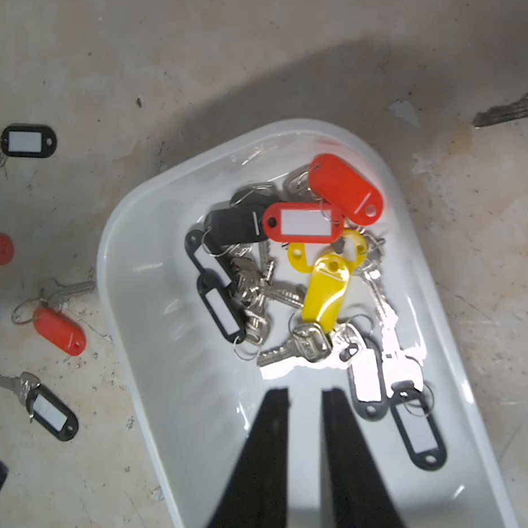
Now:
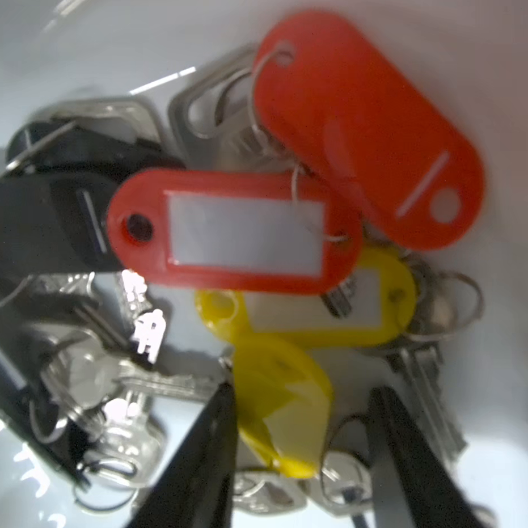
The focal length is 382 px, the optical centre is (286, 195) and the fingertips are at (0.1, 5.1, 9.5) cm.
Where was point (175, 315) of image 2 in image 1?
[278, 263]
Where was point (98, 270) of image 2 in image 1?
[255, 241]
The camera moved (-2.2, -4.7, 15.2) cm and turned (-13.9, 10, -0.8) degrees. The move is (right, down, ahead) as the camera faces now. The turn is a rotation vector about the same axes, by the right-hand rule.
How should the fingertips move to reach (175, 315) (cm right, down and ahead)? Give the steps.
Same point in image 1: (278, 263)
Lens distortion: small
Without the rotation = (278, 263) rotated by (13.9, -10, 0.8) degrees = (210, 169)
Parallax in y = 169 − 315 = -146 px
Pixels from centre = 169 − 195 = -26 px
Depth = (focal length × move down − pixels from centre × move ahead) / parallax = (382 × (-4.7) − (-26) × 15.2) / (-146) = (-1795.4 − (-395.2)) / (-146) = -1400.2 / (-146) = 9.6 cm
Right of the camera ≈ -2.8 cm
Down from the camera ≈ 2.8 cm
Offset = (right, down, depth) − fingertips = (-2.8, 2.8, 9.6) − (0.1, 5.1, 9.5) = (-2.9, -2.3, 0.1) cm
Would closing now pinch that exact spot? no
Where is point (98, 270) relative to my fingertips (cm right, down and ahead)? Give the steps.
Same point in image 1: (255, 241)
Lens distortion: small
Without the rotation = (255, 241) rotated by (13.9, -10, 0.8) degrees = (186, 147)
Parallax in y = 147 − 270 = -123 px
Pixels from centre = 147 − 195 = -48 px
Depth = (focal length × move down − pixels from centre × move ahead) / parallax = (382 × (-4.7) − (-48) × 15.2) / (-123) = (-1795.4 − (-729.6)) / (-123) = -1065.8 / (-123) = 8.7 cm
Right of the camera = (x − centre x) × depth / focal length = (98 − 286) × 8.7 / 382 = -4.3 cm
Down from the camera = (y − centre y) × depth / focal length = (270 − 195) × 8.7 / 382 = 1.7 cm
Offset = (right, down, depth) − fingertips = (-4.3, 1.7, 8.7) − (0.1, 5.1, 9.5) = (-4.4, -3.4, -0.8) cm
Would closing now pinch that exact spot? no
